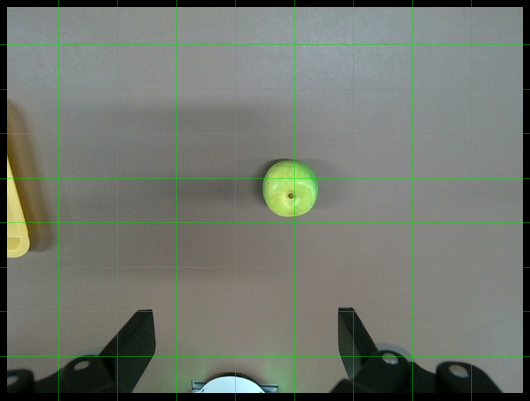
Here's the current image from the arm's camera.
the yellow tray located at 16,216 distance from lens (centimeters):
50.0
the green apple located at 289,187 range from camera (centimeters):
43.3
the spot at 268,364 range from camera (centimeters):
64.9
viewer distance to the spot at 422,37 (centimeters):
41.3
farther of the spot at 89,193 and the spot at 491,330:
spot at 491,330
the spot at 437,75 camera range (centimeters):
42.9
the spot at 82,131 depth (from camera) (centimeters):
47.7
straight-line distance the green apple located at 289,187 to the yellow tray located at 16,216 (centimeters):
44.4
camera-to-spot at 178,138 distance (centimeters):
47.7
